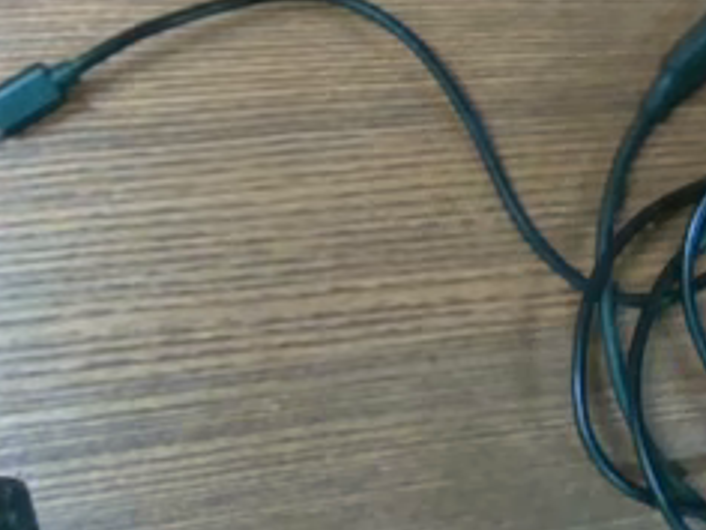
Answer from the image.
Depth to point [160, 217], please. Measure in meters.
0.232 meters.
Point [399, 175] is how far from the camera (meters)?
0.239 meters.
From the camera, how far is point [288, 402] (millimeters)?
227 millimeters.
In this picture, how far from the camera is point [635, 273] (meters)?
0.239 meters.
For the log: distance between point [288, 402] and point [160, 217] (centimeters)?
5.2 centimeters.
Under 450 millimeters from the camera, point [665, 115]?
Yes.
